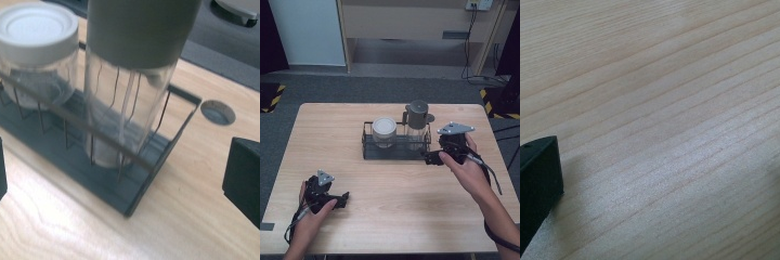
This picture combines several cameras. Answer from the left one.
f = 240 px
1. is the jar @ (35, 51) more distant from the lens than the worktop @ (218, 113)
no
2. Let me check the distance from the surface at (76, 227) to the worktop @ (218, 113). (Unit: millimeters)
262 millimeters
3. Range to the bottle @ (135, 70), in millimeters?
149 millimeters
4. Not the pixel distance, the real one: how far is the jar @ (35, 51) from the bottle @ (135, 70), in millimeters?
94 millimeters
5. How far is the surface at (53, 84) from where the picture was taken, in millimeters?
214 millimeters
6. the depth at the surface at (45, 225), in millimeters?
218 millimeters
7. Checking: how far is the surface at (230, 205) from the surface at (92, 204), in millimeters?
148 millimeters
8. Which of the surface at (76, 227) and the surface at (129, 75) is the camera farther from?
the surface at (76, 227)
